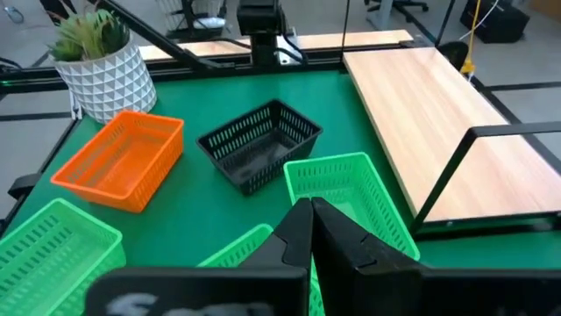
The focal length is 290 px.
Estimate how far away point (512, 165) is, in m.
0.365
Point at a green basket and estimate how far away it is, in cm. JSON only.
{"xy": [61, 249], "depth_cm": 34.5}
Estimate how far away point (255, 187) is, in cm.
39.5
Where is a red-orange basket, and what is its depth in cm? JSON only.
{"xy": [116, 171], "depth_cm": 43.3}
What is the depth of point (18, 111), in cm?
208.5
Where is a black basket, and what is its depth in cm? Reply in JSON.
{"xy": [267, 139], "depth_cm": 47.7}
